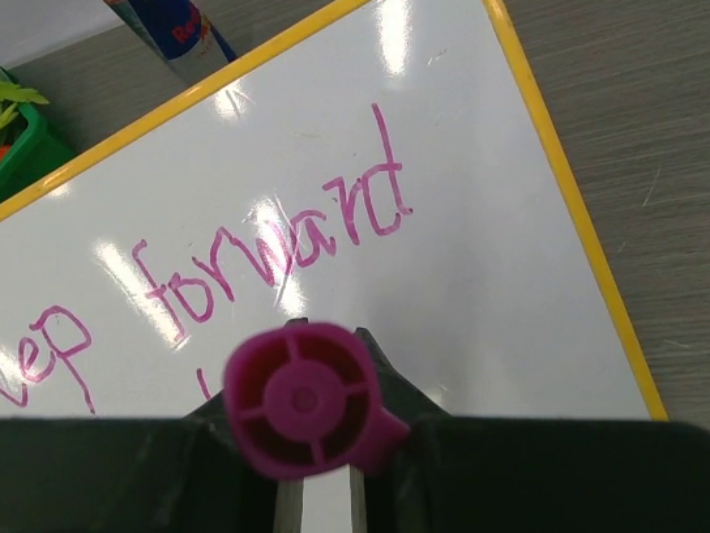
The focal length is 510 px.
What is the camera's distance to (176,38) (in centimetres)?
40.0

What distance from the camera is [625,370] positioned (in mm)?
213

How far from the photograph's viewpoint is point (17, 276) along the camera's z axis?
0.745 ft

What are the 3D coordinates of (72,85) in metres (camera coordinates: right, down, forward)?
(-0.325, -0.208, 0.575)

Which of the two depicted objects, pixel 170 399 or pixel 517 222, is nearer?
pixel 517 222

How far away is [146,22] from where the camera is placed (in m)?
0.380

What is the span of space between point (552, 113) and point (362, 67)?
211mm

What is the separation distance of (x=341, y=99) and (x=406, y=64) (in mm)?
27

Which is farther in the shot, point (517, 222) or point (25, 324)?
point (25, 324)

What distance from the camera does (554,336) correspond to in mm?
213

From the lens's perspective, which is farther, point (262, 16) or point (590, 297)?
point (262, 16)

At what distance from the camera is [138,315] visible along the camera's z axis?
22.7cm

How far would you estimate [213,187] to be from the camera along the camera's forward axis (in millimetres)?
208

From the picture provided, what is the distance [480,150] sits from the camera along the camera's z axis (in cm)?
19.4

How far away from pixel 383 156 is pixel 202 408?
0.442ft

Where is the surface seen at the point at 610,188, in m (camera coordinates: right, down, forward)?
(0.158, -0.048, 0.320)

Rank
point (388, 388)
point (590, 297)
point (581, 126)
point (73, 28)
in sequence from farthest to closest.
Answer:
point (73, 28)
point (581, 126)
point (590, 297)
point (388, 388)

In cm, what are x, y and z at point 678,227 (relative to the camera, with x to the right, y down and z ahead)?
(18.6, -2.2, 29.8)

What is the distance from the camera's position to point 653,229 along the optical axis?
11.93 inches

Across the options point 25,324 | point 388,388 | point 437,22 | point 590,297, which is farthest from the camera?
point 25,324

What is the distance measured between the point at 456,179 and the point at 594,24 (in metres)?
0.250

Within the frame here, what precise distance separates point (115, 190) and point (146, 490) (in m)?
0.206

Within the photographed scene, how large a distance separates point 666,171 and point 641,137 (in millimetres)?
28
